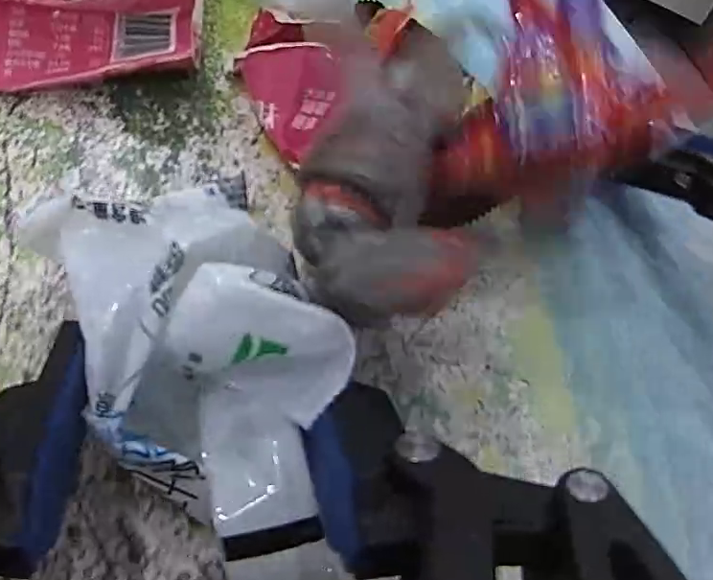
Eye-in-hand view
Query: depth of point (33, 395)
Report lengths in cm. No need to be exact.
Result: About 8 centimeters from the camera.
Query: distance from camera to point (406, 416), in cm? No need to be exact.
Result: Estimated at 15 centimeters.
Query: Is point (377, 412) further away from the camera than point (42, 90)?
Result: no
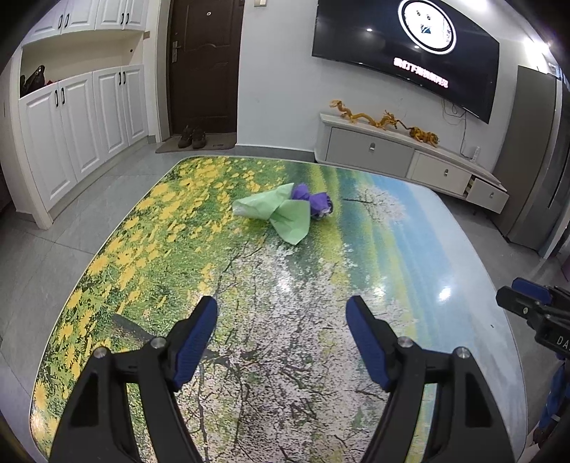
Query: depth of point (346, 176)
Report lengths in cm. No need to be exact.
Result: About 40 centimeters from the camera.
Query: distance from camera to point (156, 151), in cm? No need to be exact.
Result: Estimated at 169 centimeters.
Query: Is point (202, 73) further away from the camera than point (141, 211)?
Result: yes
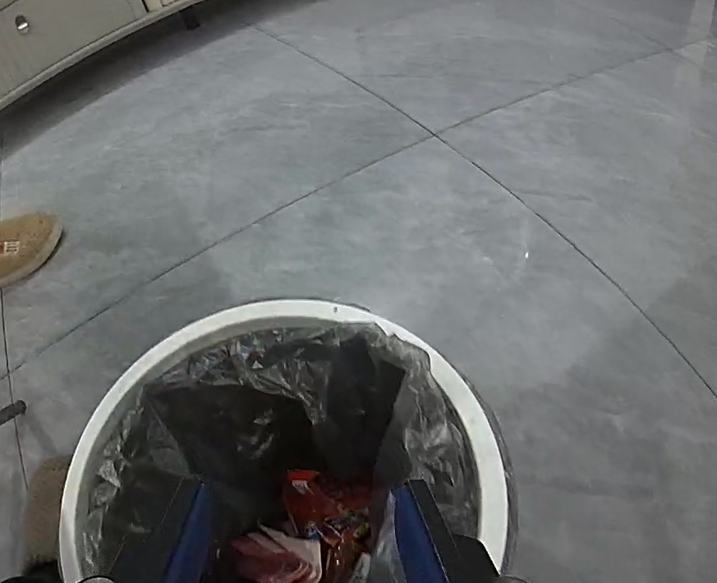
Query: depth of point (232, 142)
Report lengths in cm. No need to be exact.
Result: About 89 centimeters from the camera.
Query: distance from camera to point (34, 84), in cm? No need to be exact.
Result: Estimated at 109 centimeters.
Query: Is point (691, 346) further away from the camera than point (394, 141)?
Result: no
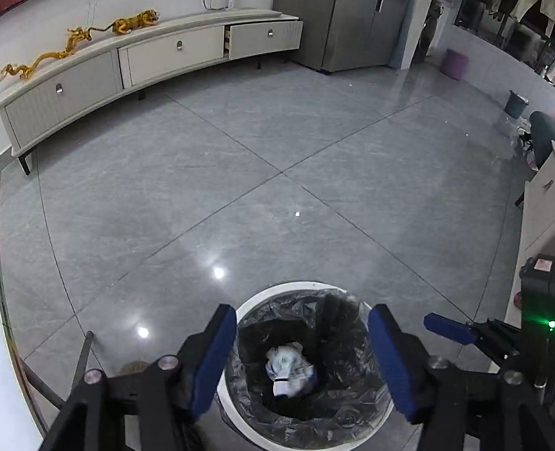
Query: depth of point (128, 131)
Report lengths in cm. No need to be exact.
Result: About 106 centimeters from the camera.
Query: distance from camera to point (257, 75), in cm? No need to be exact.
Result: Estimated at 151 centimeters.
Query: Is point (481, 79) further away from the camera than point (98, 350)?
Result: yes
